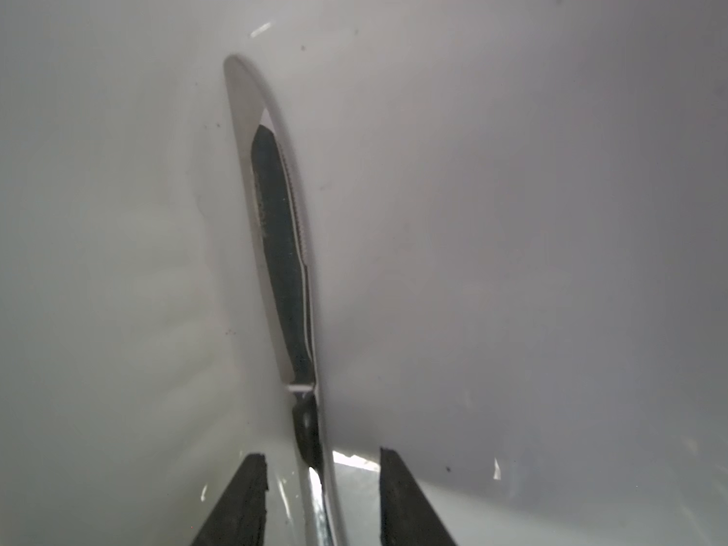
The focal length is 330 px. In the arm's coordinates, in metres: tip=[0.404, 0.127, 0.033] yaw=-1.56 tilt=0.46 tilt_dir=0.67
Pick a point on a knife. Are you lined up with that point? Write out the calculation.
Knife: pixel (280, 242)
Spot straight below the gripper: (325, 444)
Offset right in the picture ≈ -0.013 m
Offset up in the picture ≈ 0.061 m
Picture right, in the arm's axes = (cos(yaw), sin(yaw)) = (cos(-1.56), sin(-1.56)) = (0.011, -1.000)
Picture up, in the arm's axes = (-sin(yaw), cos(yaw)) = (1.000, 0.011)
Move = offset right × picture right + offset up × picture up = -0.013 × (0.011, -1.000) + 0.061 × (1.000, 0.011) = (0.061, 0.014) m
Target = tip + move = (0.404, 0.127) + (0.061, 0.014) = (0.465, 0.141) m
Length of the move = √(0.061² + 0.014²) = 0.063 m
Lined up (within 0.02 m)? 0.063 ≥ 0.02, so no
